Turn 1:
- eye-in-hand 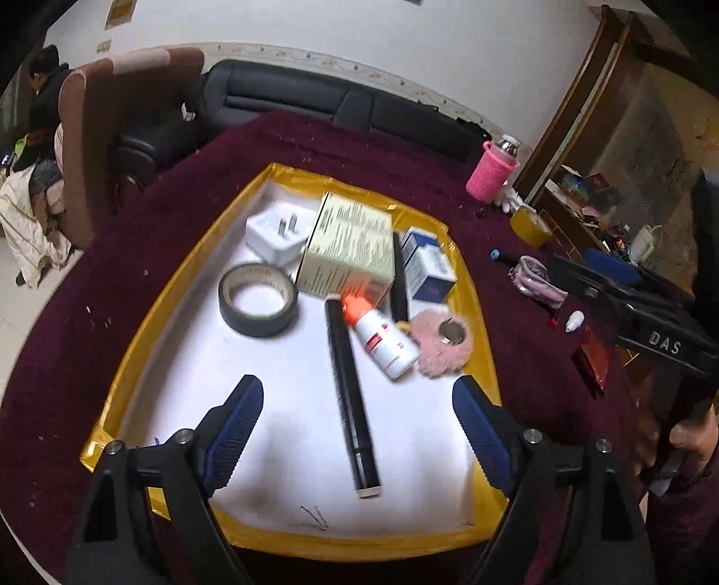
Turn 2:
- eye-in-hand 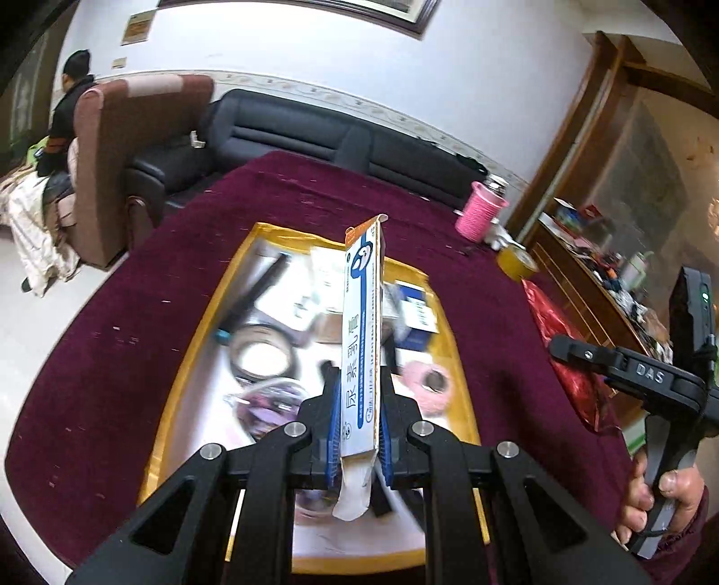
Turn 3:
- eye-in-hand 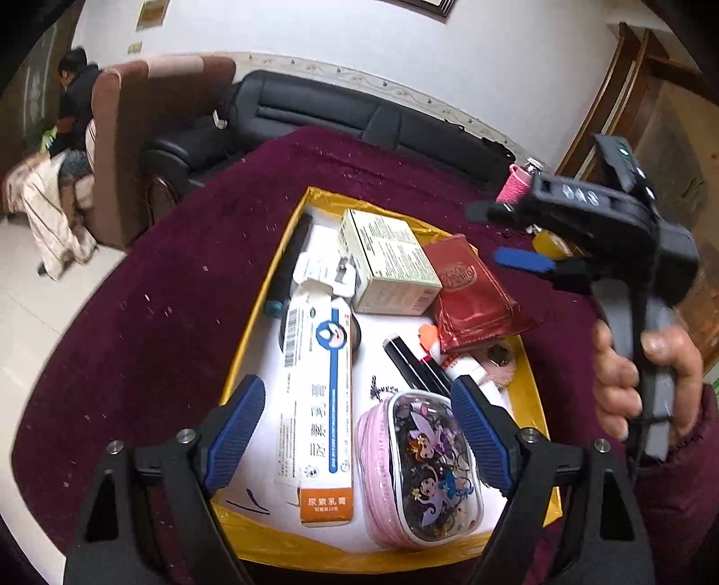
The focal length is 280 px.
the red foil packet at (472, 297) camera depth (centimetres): 21.4
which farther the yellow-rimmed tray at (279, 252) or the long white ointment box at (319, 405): yellow-rimmed tray
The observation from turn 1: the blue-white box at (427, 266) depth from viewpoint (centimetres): 24.8
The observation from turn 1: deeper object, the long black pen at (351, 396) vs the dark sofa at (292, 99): dark sofa
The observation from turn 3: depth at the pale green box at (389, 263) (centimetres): 22.7
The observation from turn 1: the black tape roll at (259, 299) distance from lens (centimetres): 19.9
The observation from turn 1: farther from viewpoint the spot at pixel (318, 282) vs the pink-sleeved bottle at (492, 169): pink-sleeved bottle at (492, 169)
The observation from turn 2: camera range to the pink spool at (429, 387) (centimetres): 23.5
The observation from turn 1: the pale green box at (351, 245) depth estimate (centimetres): 21.2
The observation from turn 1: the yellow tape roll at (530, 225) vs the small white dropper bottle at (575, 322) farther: yellow tape roll
